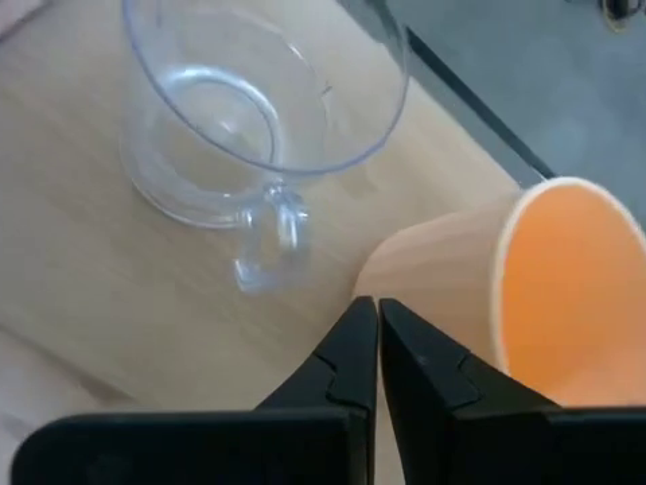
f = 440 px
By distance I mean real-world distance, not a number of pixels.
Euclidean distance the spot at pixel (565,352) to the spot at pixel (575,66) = 2370 millimetres
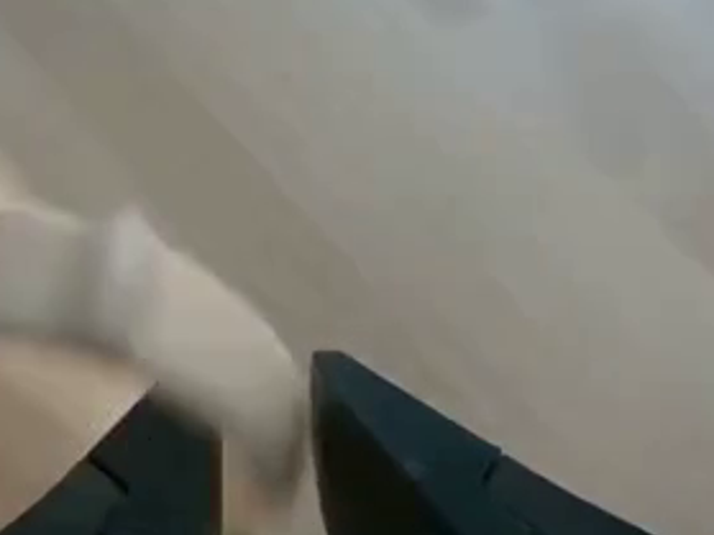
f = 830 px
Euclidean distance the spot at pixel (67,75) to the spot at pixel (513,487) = 148 millimetres
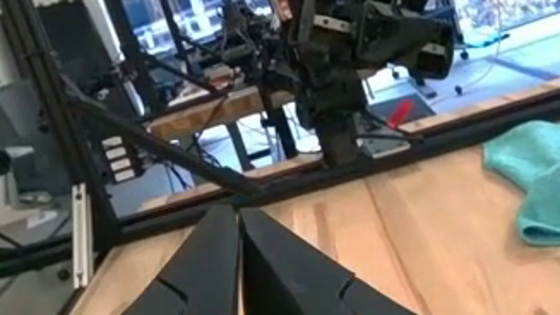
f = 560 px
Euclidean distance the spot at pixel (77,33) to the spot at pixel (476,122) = 3561 millimetres
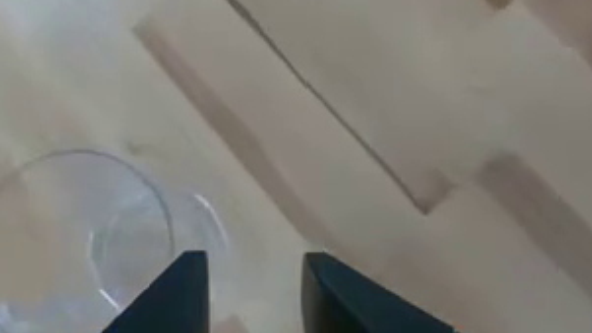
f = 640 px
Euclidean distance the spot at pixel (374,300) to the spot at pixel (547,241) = 195 millimetres
